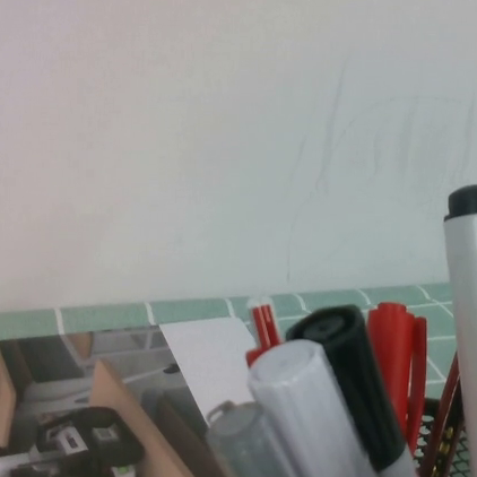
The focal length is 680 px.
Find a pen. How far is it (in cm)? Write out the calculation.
Pixel: (292, 382)
Endpoints: (291, 457), (353, 430)
Size in the image = sqrt((353 - 291)^2 + (457 - 430)^2) = 68 px
Real size: about 1.2 cm
Depth = focal length * real size / size in the image = 680 * 1.2 / 68 = 12.0 cm
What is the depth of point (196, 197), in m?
0.389
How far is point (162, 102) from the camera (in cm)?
35.6
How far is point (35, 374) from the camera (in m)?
0.328
